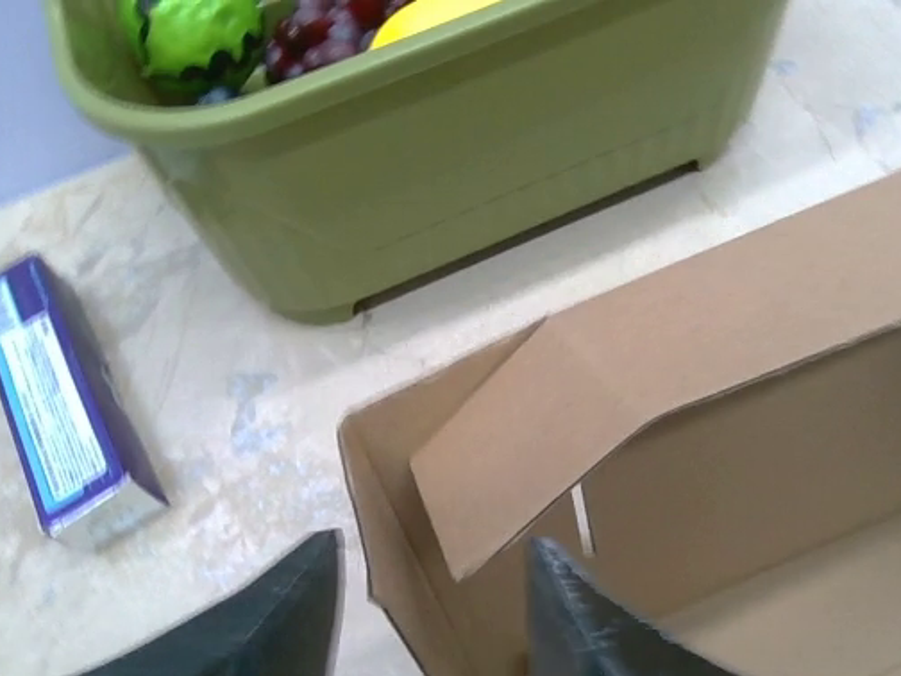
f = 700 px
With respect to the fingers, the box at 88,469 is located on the left.
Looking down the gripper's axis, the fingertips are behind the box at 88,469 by 0.141 meters.
